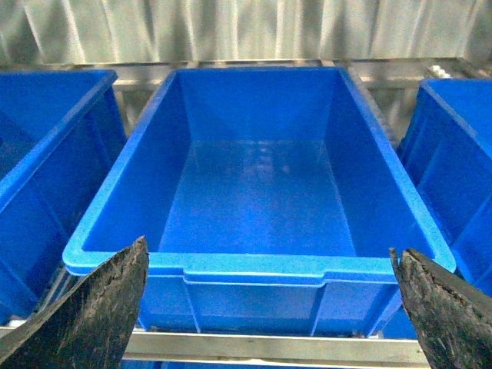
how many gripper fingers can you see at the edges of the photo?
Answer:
two
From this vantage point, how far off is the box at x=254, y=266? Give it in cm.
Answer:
26.3 cm.
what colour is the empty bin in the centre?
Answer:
blue
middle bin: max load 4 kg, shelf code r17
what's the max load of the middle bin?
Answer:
the middle bin's max load is 4 kg.
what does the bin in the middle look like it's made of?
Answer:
plastic
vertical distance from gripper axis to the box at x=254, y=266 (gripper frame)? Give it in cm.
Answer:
Down by 12.0 cm.
